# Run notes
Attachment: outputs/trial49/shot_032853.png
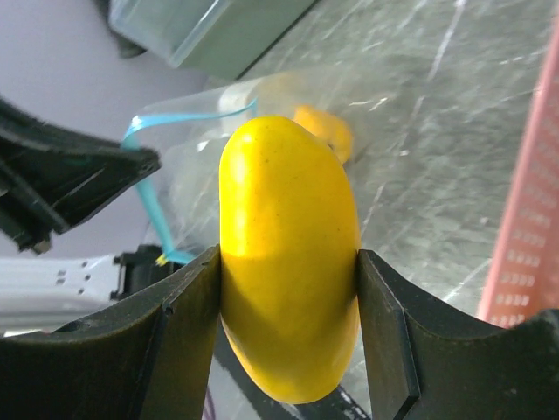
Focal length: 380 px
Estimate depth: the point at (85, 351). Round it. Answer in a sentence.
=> The camera sees the point at (85, 351) at a depth of 2 inches.
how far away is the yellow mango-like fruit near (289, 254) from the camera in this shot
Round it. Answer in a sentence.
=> The camera is separated from the yellow mango-like fruit near (289, 254) by 5 inches.
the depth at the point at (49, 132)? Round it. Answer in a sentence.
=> The point at (49, 132) appears at a camera distance of 10 inches.
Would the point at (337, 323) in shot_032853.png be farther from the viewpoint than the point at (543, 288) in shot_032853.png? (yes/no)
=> no
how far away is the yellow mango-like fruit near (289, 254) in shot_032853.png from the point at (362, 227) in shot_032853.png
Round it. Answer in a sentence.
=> Measured in 3D, the distance from the point at (362, 227) in shot_032853.png to the yellow mango-like fruit near (289, 254) in shot_032853.png is 12 inches.
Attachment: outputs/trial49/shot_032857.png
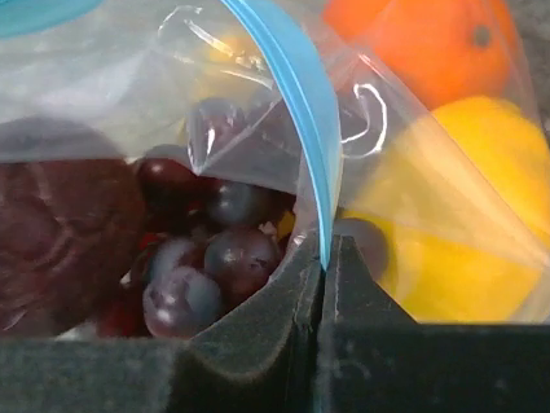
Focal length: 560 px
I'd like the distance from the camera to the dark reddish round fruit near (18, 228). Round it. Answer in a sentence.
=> The distance from the camera to the dark reddish round fruit near (18, 228) comes out to 6 inches.
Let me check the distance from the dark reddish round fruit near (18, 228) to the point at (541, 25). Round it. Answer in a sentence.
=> The distance separating the dark reddish round fruit near (18, 228) and the point at (541, 25) is roughly 8 inches.
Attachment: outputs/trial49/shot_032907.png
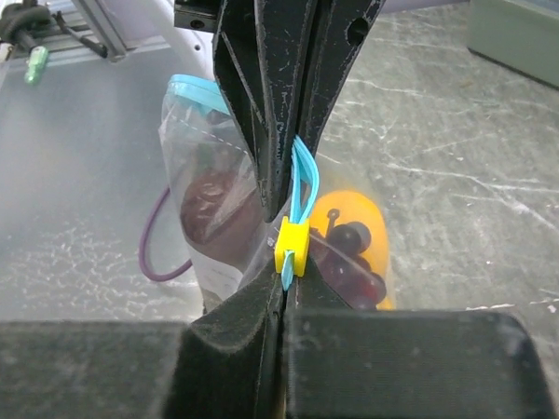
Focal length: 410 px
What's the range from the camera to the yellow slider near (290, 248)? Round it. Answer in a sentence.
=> From the lens, the yellow slider near (290, 248) is about 5 inches away.
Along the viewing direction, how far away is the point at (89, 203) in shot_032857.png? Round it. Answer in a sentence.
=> The depth of the point at (89, 203) in shot_032857.png is 7 inches.
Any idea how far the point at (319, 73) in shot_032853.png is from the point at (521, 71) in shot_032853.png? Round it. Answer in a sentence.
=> In the real scene, the point at (319, 73) in shot_032853.png and the point at (521, 71) in shot_032853.png are separated by 10 inches, point to point.
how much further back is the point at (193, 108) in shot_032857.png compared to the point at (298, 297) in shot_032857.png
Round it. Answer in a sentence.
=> Along the optical axis, the point at (193, 108) in shot_032857.png lies beyond the point at (298, 297) in shot_032857.png by 4 inches.
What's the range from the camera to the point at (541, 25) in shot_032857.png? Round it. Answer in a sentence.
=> From the look of it, the point at (541, 25) in shot_032857.png is 9 inches from the camera.
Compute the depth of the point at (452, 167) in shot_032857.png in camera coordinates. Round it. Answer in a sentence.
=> From the look of it, the point at (452, 167) in shot_032857.png is 7 inches from the camera.
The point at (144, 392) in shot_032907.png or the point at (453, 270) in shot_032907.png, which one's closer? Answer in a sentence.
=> Looking at the point at (453, 270) in shot_032907.png and the point at (144, 392) in shot_032907.png, what sits nearer the lens is the point at (144, 392) in shot_032907.png.
